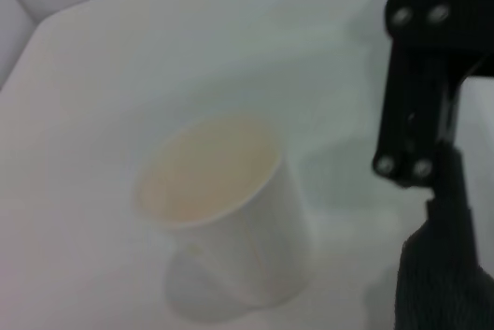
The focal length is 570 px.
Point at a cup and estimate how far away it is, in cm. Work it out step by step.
Location: (217, 188)
Endpoints: (170, 140), (311, 264)
Span in the image = √((311 − 170)² + (264 − 140)²) = 188 px
Actual span ≈ 9.7 cm
Distance from the camera = focal length × actual span / span in the image = 570 × 9.7 / 188 = 29.4 cm
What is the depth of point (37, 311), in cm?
33.7
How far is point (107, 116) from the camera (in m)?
0.47
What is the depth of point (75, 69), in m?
0.56
